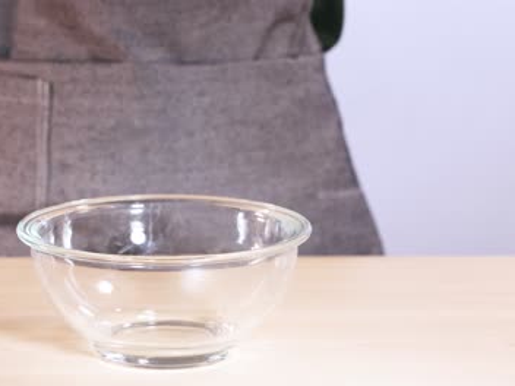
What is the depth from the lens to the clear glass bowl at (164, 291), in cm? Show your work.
Opposite edges: (17, 233), (311, 233)
True span parallel to the image plane ≈ 15.0 cm
Apparent span = 311 − 17 = 294 px
Focal length ≈ 1130 px
Depth = focal length × true span / apparent span = 1130 × 15.0 / 294 = 57.7 cm
